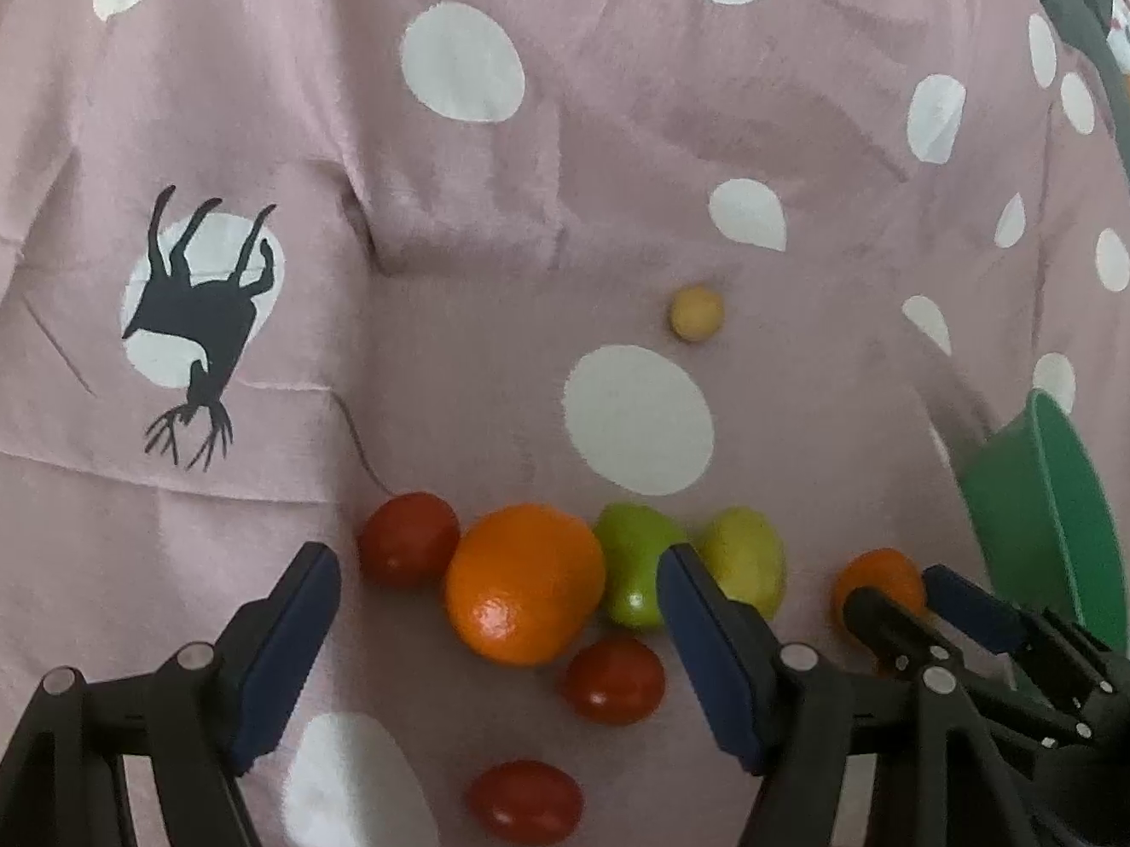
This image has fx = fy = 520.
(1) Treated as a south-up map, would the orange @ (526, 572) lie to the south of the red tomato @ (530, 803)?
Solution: Yes.
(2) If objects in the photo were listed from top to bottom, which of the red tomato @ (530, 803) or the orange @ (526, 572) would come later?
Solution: The red tomato.
